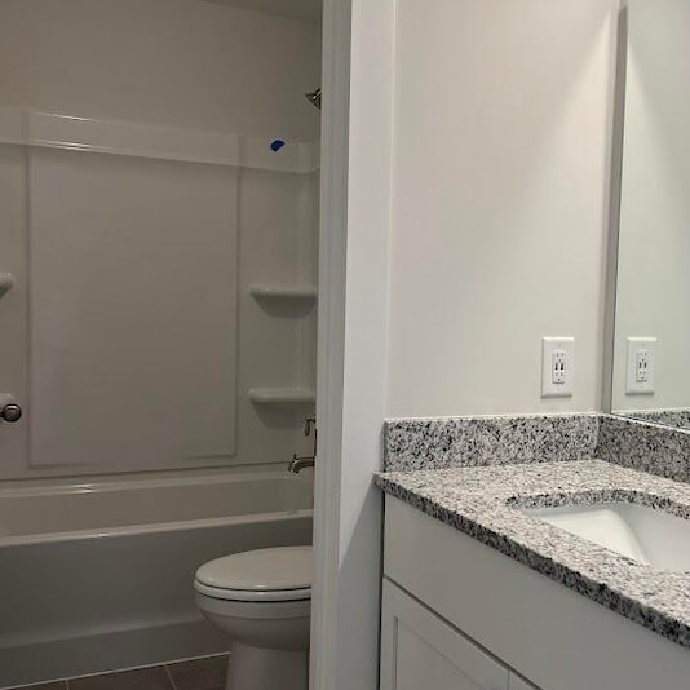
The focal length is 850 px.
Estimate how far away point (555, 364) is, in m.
1.79
